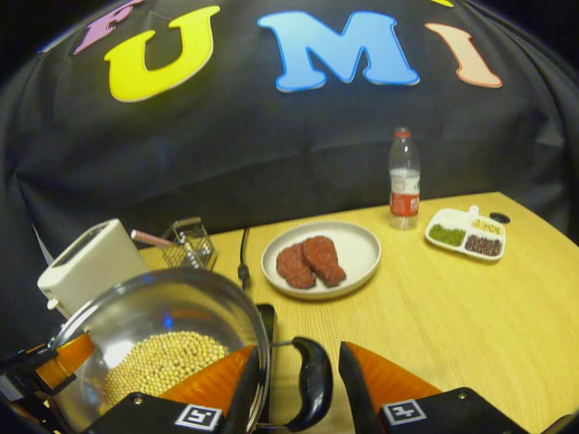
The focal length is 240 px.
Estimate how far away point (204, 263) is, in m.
0.43
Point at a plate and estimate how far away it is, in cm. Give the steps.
Location: (355, 241)
Edge pixels: (262, 260), (379, 260)
Size in pixels = 379 − 262 = 117 px
Physical size ≈ 19.6 cm
Depth = focal length × physical size ÷ size in pixels = 240 × 19.6 ÷ 117 = 40.2 cm
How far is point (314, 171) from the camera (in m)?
0.50
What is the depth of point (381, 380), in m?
0.09
